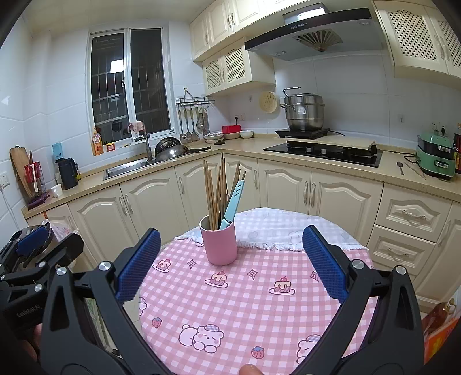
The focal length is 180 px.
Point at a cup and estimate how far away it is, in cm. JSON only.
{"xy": [219, 244], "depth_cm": 38.4}
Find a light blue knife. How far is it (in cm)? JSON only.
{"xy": [229, 215], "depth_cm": 40.9}
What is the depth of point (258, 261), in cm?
40.5
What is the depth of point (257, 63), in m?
1.304
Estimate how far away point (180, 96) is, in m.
1.723
